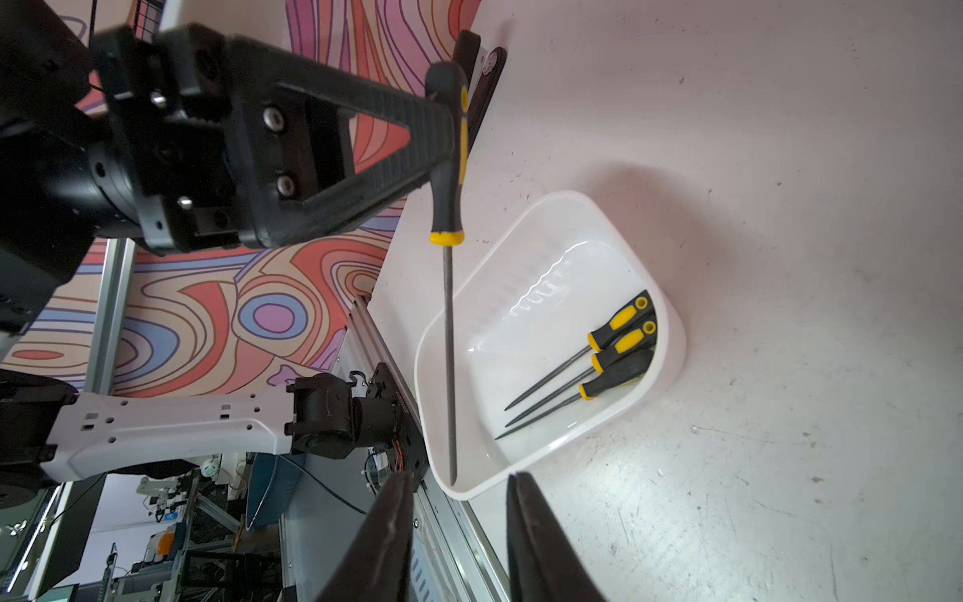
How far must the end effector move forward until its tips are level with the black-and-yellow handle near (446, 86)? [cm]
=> 8.5cm
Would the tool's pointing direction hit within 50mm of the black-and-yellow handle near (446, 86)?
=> no
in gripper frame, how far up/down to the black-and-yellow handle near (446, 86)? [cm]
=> 9.8cm up
